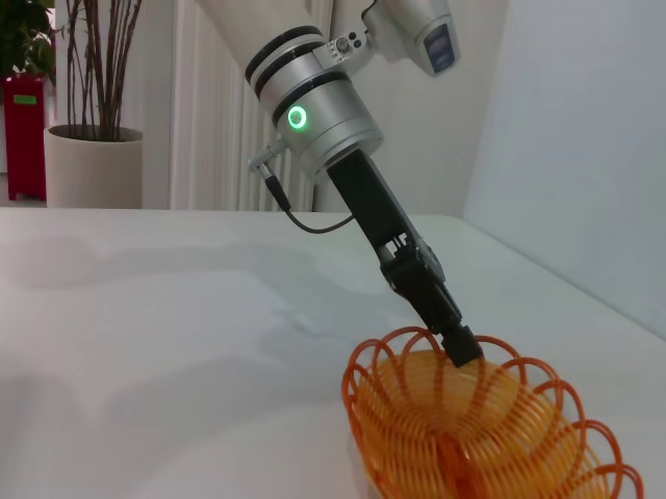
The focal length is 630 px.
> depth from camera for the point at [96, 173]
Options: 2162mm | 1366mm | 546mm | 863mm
2162mm
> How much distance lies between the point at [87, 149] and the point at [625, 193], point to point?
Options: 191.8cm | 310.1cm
191.8cm
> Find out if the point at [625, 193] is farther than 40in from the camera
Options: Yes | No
No
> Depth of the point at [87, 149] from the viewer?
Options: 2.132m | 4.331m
2.132m
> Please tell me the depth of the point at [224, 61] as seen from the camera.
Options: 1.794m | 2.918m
1.794m
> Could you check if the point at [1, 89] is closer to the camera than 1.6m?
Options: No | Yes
No
